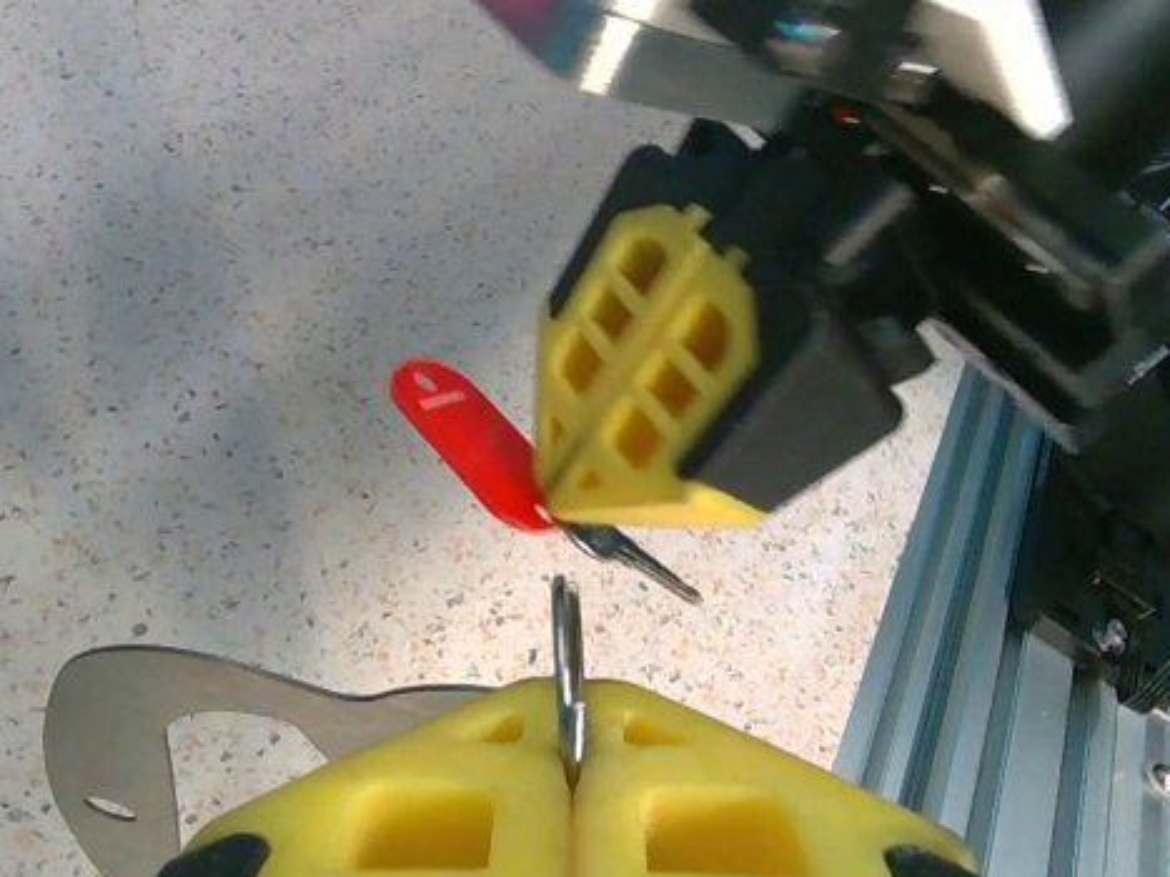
the red key at (447, 407) depth from viewpoint (m) = 0.20
max dimension of the red key at (447, 407) (m) = 0.05
